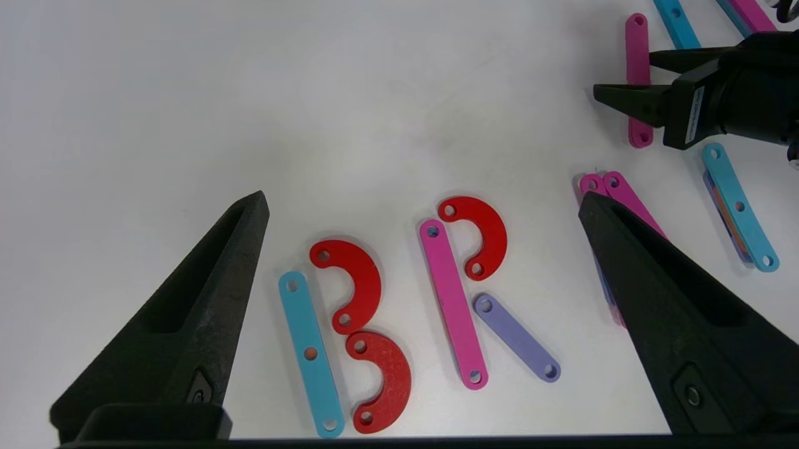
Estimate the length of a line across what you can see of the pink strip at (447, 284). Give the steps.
True size ≈ 13.1 cm
Opposite edges: (429, 220), (478, 389)
Size in the image = √((478 − 429)² + (389 − 220)²) = 176 px
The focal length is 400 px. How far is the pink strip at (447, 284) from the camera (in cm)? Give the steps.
Depth = focal length × true size ÷ size in the image = 400 × 13.1 ÷ 176 = 29.8 cm
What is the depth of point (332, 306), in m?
0.30
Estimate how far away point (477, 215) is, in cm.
32.2
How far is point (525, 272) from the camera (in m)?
0.33
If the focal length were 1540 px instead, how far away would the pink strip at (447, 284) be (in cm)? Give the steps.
Depth = focal length × true size ÷ size in the image = 1540 × 13.1 ÷ 176 = 114.6 cm
